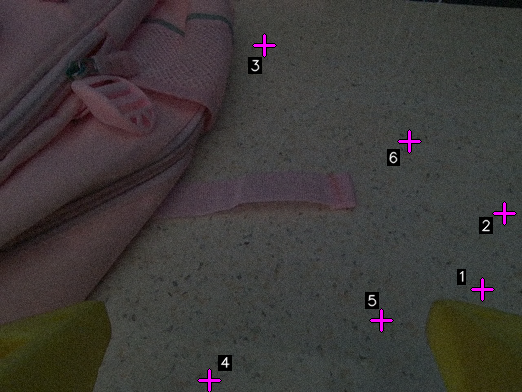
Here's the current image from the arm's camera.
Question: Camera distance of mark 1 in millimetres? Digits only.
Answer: 166

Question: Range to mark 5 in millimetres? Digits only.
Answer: 156

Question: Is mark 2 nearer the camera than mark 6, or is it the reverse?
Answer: mark 2

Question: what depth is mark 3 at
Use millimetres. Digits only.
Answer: 305

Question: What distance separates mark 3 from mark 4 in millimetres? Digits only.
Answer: 282

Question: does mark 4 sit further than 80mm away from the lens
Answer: Yes.

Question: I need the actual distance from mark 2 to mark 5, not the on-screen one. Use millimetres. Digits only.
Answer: 112

